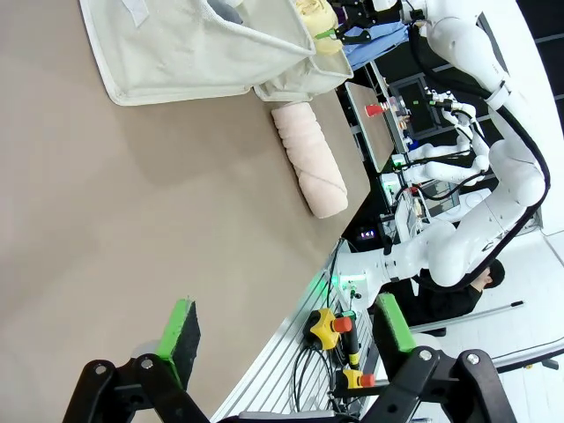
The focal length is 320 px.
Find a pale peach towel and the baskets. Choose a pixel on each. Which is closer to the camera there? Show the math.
Pale peach towel: pixel (308, 159), depth ~ 54.8 cm
Baskets: pixel (195, 53), depth ~ 25.1 cm
Compare the depths: 25.1 < 54.8
Closer to the camera: baskets
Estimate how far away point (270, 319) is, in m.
0.40
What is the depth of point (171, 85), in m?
0.30
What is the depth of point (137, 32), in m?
0.23
